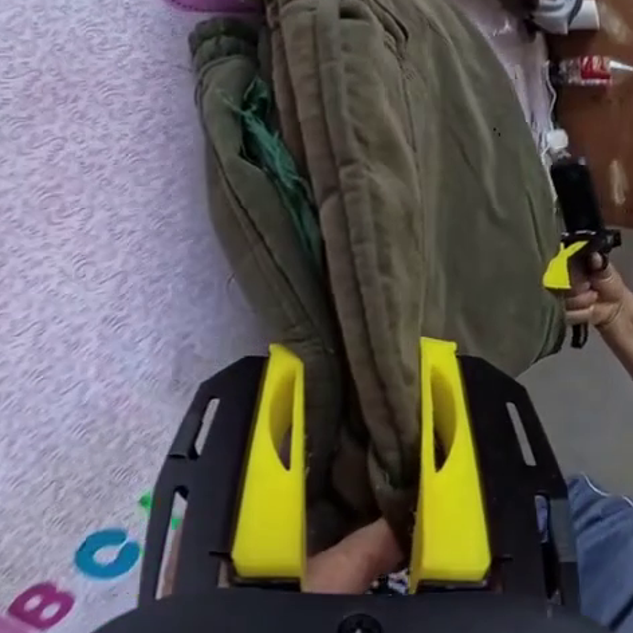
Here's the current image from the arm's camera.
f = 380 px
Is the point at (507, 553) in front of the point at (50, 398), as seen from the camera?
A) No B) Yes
B) Yes
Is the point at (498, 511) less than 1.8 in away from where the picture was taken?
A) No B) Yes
A) No
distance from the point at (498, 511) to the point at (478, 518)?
0.2 in
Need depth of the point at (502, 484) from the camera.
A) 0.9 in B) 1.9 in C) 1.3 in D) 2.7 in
D) 2.7 in
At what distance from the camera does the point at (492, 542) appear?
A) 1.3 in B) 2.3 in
B) 2.3 in
